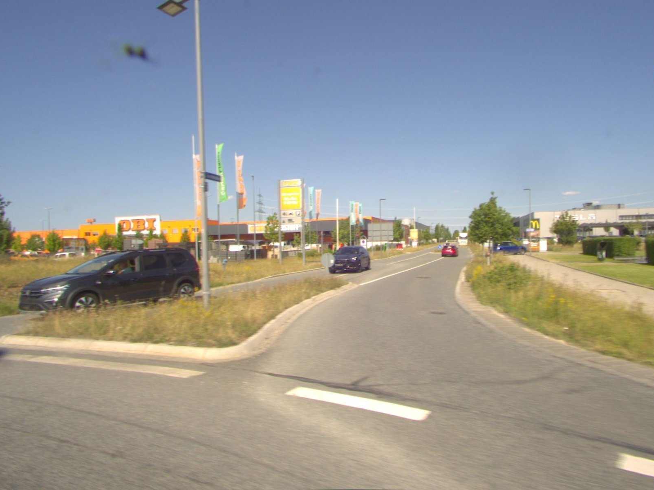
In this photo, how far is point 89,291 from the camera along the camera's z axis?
398 inches

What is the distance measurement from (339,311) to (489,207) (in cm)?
2157

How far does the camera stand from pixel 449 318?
9154mm

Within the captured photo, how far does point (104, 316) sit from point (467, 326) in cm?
721

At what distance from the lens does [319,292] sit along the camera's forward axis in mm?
12994

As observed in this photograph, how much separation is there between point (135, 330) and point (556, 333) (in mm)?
7638

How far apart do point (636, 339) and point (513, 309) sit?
3941mm

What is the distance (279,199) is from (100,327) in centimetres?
2880

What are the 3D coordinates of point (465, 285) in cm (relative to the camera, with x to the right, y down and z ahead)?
(596, 165, 1683)

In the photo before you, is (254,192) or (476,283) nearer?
(476,283)

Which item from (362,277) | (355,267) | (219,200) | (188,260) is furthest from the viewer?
(219,200)

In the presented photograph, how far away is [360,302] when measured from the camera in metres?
11.7

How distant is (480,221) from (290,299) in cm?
2135

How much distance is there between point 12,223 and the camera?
124 feet

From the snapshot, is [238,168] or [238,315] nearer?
[238,315]

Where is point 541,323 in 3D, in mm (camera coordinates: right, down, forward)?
(4690, 1655, 8470)

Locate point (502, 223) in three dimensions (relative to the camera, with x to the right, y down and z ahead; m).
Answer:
(12.44, -1.50, 27.66)

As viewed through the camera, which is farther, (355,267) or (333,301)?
(355,267)

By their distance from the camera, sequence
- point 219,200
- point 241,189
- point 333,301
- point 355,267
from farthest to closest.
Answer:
point 241,189, point 219,200, point 355,267, point 333,301

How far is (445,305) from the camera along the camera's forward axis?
1116 centimetres

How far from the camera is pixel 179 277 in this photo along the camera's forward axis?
12.3 metres

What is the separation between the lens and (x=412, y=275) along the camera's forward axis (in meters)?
22.2

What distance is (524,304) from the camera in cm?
996
